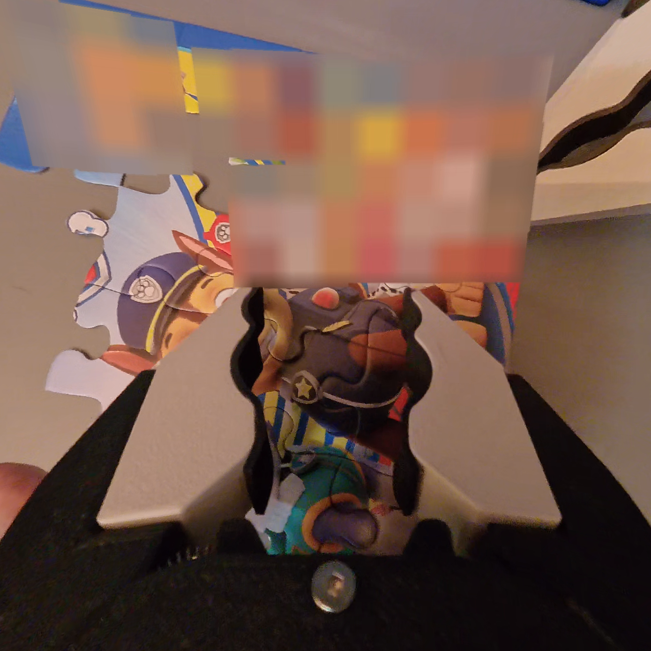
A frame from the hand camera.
Estimate the true distance between the spot at (x=89, y=585) and the spot at (x=589, y=425). Answer in m. Approximately 0.168 meters
Let me know the depth of the spot at (x=184, y=464). Answer in m. Approximately 0.071 meters
How far off is the spot at (x=589, y=425) from whoever took this picture in m? Approximately 0.147 meters
Taking the spot at (x=89, y=585) as the reference, how far behind it is the spot at (x=613, y=355) in depth in m? Approximately 0.098 meters
From the camera's point of view, which is nearer: the spot at (x=237, y=431) or the spot at (x=102, y=216)? The spot at (x=237, y=431)
In this picture, how far from the camera is the spot at (x=421, y=624) in m? Approximately 0.046 meters
Compute the norm of the vector from the spot at (x=184, y=464) to the spot at (x=613, y=355). Answer in m. Approximately 0.168 meters
